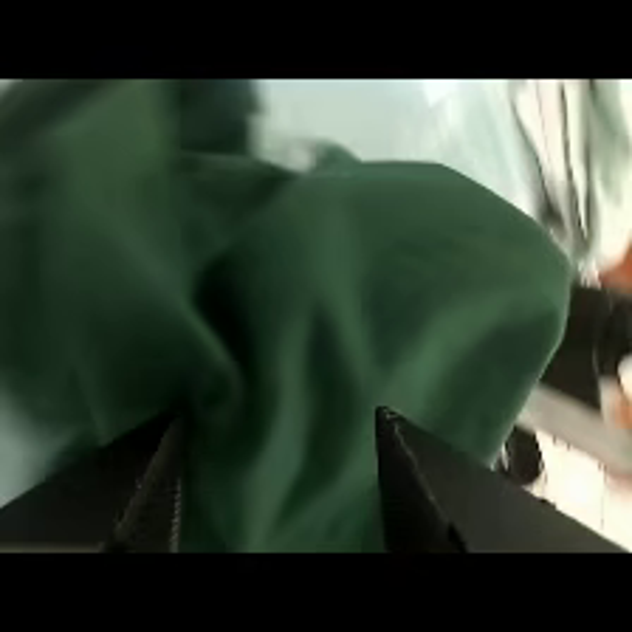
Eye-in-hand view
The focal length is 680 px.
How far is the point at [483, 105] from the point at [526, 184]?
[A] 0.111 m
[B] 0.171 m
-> A
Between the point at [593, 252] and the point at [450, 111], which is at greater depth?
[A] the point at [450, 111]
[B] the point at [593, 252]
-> B
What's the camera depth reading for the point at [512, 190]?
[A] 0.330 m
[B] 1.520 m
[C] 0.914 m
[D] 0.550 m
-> D
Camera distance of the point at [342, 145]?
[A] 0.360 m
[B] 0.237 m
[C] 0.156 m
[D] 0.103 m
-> A
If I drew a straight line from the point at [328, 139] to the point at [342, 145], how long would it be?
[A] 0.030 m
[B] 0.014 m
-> B
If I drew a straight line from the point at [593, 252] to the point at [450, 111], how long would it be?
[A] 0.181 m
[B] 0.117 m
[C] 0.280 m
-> C
